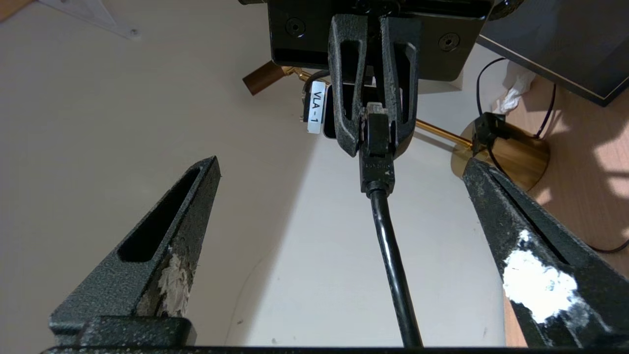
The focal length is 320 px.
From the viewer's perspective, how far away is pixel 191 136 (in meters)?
0.537

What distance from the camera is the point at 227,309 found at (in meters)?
0.429

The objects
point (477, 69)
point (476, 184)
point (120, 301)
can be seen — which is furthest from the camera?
point (477, 69)

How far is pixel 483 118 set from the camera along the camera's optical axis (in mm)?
580

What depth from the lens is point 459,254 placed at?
56.2 cm

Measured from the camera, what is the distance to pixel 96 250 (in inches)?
16.68

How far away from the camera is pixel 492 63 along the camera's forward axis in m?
0.810

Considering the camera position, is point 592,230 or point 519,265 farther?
point 592,230

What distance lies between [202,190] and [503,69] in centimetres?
90.7

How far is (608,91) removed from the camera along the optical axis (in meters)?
0.471

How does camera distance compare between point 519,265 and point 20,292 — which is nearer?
point 519,265

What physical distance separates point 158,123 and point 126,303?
1.746 feet

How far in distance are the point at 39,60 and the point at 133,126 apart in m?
0.197

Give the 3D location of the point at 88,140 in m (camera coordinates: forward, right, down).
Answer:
(0.488, -0.352, -0.065)

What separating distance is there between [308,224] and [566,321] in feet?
1.489

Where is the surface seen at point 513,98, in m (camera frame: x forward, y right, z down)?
(0.717, 0.447, -0.190)

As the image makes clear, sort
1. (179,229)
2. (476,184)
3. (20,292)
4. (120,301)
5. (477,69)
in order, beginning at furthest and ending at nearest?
(477,69) → (20,292) → (476,184) → (179,229) → (120,301)

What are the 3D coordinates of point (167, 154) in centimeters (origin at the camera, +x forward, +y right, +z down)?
(51.2, -23.9, -4.5)

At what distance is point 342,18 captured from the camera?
0.162 meters

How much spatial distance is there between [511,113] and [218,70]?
645 mm

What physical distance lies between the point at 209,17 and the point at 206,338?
61.6 cm

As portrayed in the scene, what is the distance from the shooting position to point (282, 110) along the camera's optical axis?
61.6cm
